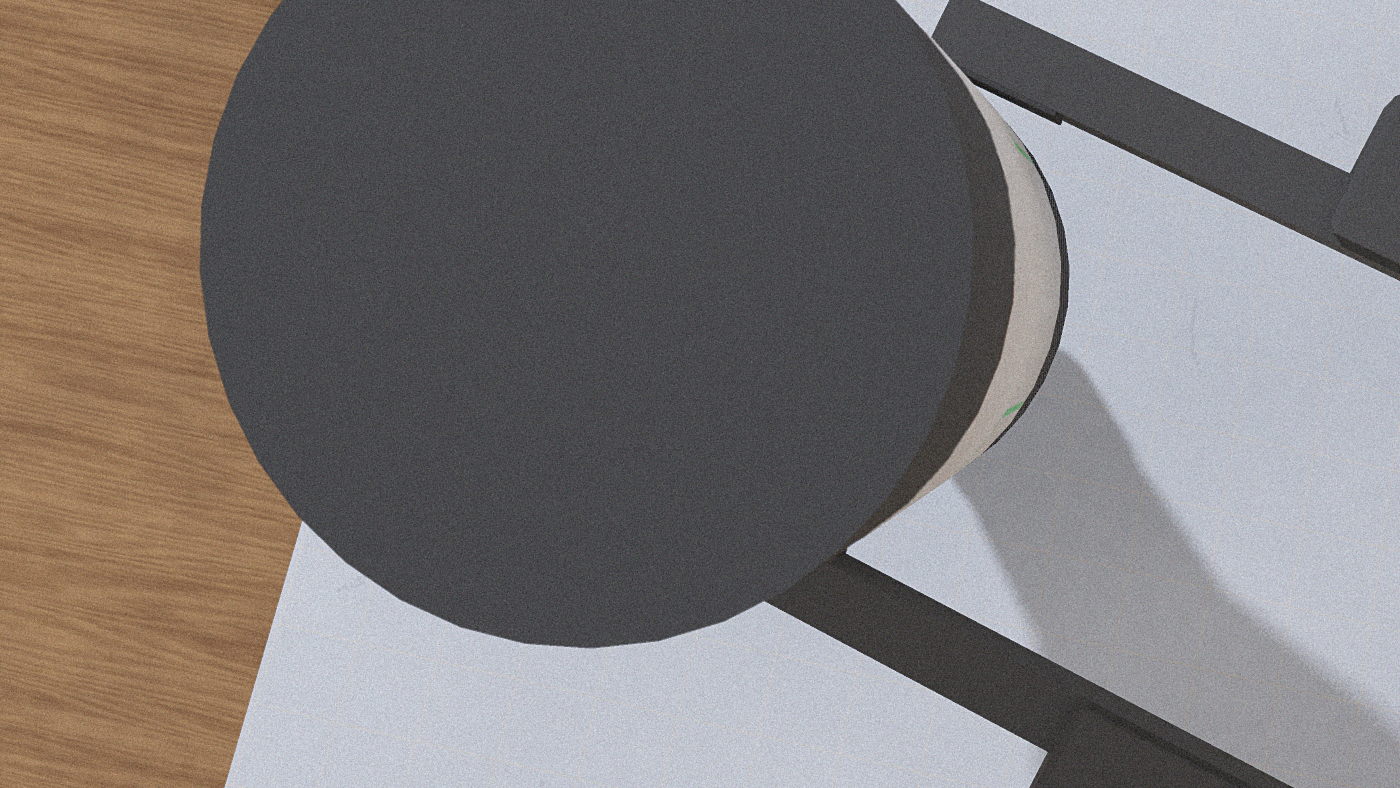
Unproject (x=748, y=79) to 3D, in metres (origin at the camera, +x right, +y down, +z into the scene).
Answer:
(0.004, -0.023, 0.161)

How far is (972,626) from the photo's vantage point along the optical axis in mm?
276

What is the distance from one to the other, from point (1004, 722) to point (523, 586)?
11.6 cm

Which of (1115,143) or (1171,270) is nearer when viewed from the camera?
(1115,143)

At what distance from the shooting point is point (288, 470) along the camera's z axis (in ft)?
0.557

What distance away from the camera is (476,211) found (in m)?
0.166

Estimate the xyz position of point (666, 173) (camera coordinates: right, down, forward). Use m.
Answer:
(-0.002, -0.016, 0.163)

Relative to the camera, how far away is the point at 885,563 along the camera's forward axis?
1.313 feet

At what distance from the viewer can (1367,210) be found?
0.835 ft

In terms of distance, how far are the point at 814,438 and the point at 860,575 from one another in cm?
11.5

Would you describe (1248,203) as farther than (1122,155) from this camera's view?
No

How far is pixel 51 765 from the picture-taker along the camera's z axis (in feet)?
3.935

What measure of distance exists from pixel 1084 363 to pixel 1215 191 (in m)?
0.144

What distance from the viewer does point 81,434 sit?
1.254 metres

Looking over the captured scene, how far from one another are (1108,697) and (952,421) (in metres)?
0.108

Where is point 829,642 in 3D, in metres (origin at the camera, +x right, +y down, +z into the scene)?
(0.023, 0.045, 0.396)

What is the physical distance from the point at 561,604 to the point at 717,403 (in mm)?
19

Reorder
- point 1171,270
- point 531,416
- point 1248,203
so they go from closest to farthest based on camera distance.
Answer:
point 531,416 → point 1248,203 → point 1171,270

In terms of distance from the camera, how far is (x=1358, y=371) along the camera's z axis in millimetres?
411

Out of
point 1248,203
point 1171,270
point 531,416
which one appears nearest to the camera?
point 531,416

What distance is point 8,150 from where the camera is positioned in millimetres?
1305

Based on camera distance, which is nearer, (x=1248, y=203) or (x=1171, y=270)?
(x=1248, y=203)

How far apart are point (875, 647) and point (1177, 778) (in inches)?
1.54
